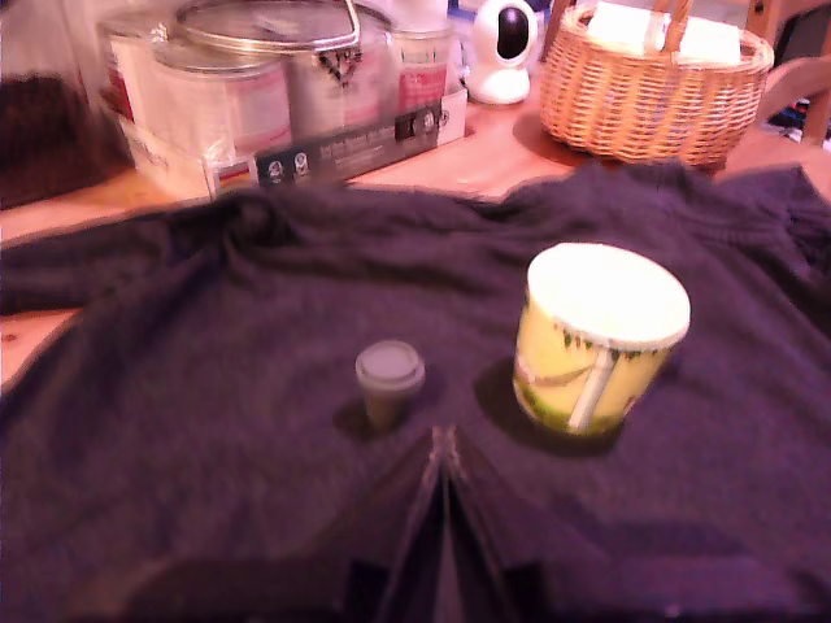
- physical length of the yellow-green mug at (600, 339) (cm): 11.0
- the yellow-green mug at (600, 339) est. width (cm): 7.6
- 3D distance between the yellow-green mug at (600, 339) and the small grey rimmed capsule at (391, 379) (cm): 10.5
